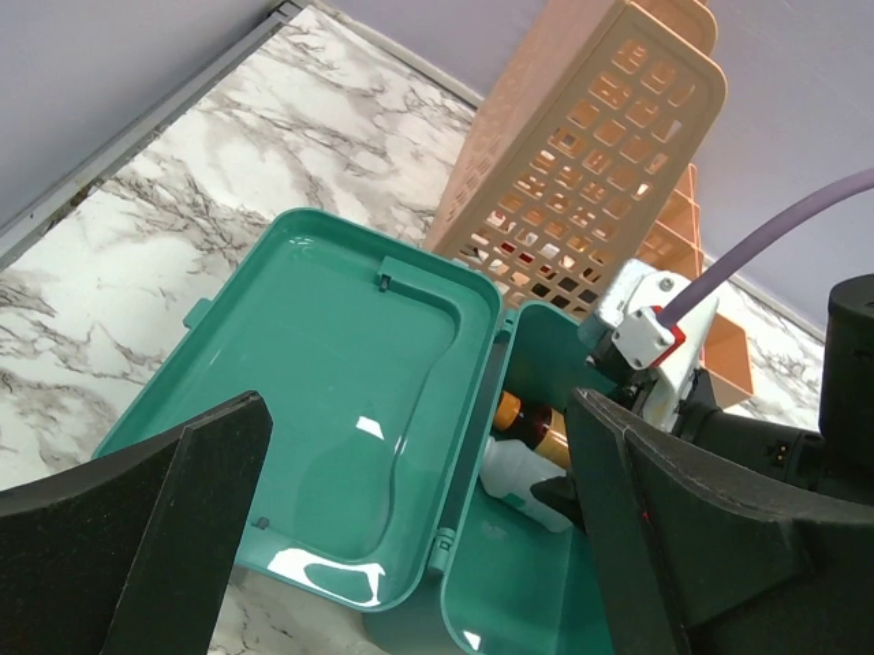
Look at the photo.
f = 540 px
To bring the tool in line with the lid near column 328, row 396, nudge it left.
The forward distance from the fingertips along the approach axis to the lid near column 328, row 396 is 8.3 centimeters.
